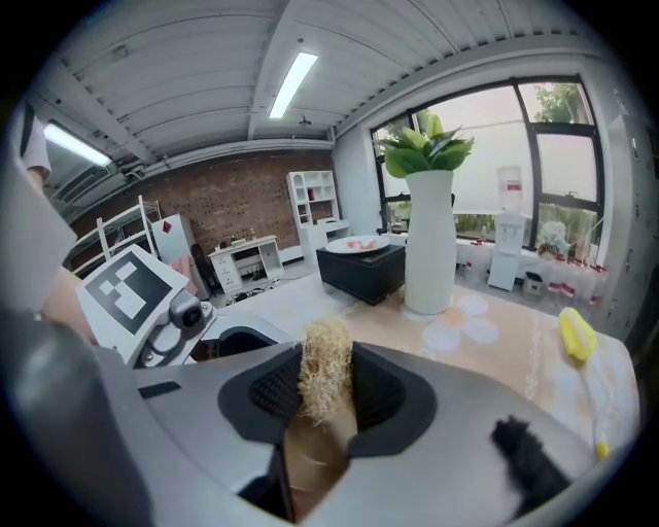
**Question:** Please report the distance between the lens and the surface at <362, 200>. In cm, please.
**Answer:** 315.9

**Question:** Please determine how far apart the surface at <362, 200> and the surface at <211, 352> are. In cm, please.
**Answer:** 347.7

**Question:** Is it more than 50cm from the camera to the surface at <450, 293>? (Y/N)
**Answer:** N.

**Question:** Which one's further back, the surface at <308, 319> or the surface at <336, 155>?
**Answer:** surface at <336, 155>

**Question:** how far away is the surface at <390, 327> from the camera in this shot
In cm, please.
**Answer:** 24.1

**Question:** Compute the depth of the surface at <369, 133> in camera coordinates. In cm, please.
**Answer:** 256.8

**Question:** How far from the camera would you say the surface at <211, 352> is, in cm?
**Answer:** 12.6

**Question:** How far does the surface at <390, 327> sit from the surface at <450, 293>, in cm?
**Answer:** 12.3

